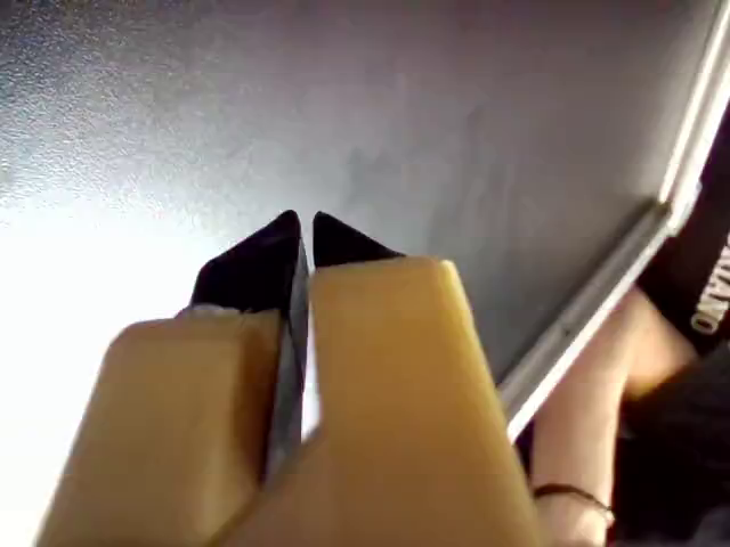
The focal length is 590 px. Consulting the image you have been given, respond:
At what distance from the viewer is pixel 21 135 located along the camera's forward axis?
0.170 m

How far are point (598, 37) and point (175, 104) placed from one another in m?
0.237

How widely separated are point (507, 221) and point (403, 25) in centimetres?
14.8

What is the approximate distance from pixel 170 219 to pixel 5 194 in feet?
0.176

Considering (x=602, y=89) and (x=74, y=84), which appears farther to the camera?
(x=602, y=89)

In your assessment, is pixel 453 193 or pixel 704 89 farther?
pixel 704 89

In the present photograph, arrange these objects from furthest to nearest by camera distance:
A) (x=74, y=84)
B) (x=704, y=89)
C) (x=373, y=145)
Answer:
(x=704, y=89) > (x=373, y=145) > (x=74, y=84)

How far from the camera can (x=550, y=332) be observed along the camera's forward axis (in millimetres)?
459

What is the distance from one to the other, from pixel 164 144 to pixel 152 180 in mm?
13

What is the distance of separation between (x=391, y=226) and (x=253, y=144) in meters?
0.091

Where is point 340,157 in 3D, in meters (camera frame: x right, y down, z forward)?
(-0.014, -0.059, 0.247)

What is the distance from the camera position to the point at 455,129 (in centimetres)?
28.1

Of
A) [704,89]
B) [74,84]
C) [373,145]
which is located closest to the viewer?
[74,84]

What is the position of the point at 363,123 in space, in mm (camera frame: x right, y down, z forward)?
(-4, -73, 246)

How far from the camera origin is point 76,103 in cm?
17.5

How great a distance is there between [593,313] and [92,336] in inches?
15.05

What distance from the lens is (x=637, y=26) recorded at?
0.333 meters

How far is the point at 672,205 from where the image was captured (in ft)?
1.653

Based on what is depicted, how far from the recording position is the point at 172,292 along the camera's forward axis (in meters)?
0.229

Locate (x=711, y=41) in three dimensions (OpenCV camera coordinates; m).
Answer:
(0.244, -0.183, 0.413)

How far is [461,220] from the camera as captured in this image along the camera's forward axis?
32.0 centimetres

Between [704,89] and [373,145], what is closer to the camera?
[373,145]

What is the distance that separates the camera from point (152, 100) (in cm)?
18.8
